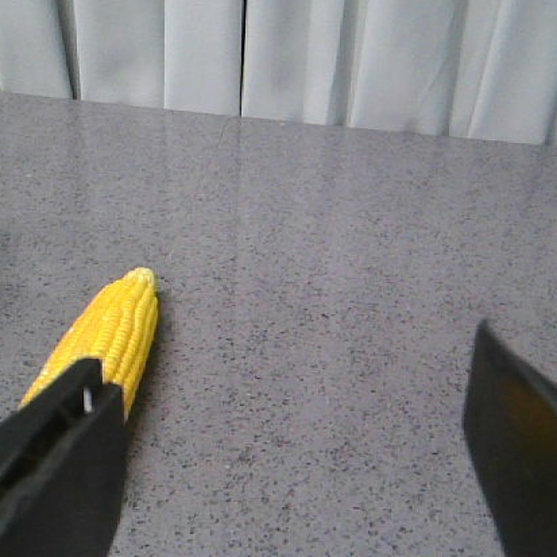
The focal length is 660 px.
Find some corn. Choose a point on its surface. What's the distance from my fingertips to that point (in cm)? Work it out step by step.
Where the fingertips would meet: at (295, 400), depth: about 11.7 cm
Corn: at (101, 339), depth: about 36.4 cm
Ahead = object depth - fingertip depth = 36.4 - 11.7 = 24.7 cm
Right of the fingertips: about -9.9 cm
Down from the fingertips: about 3.4 cm
Distance = sqrt(ahead^2 + right^2 + down^2) = sqrt(24.7^2 + (-9.9)^2 + 3.4^2) = 26.8 cm
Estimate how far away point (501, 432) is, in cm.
9.9
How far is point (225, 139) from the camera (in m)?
0.73
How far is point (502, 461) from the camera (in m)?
0.10
